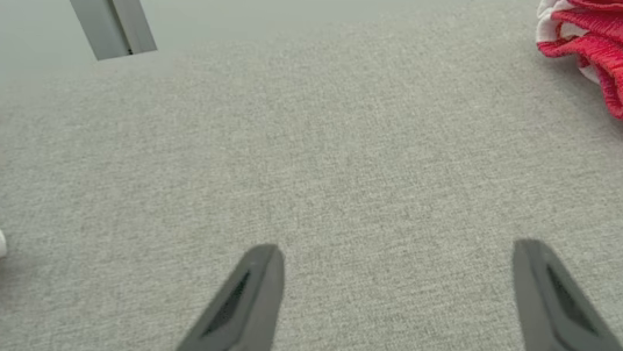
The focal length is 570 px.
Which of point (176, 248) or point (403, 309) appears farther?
point (176, 248)

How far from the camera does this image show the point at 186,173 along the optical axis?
0.933 ft

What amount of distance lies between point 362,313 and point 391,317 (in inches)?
0.42

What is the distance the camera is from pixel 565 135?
26.8cm

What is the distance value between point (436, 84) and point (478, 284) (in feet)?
0.498

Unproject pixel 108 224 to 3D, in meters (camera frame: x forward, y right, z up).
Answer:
(0.262, -0.089, -0.022)

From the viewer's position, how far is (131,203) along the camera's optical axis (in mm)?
272

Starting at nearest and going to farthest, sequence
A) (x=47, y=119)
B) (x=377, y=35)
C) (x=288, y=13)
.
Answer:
(x=47, y=119), (x=377, y=35), (x=288, y=13)

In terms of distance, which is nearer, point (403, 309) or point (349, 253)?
point (403, 309)

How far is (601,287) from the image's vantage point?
196 millimetres

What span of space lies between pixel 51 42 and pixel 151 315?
2.060 ft

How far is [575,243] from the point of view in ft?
0.699

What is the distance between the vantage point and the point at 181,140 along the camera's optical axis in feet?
1.022

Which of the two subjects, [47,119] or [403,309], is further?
[47,119]

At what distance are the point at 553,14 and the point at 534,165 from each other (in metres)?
0.107

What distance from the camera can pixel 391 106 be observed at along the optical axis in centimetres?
31.1

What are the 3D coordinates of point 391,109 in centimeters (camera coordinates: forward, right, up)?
(30.9, 4.3, 3.5)

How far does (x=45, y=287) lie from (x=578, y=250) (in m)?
0.210

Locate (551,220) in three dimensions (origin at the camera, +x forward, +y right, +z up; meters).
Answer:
(0.224, 0.098, -0.018)

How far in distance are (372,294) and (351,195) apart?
0.187 feet

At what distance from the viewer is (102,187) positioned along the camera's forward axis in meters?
0.286

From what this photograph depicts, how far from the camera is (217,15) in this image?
2.451ft

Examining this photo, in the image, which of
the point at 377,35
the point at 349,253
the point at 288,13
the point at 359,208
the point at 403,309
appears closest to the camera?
the point at 403,309
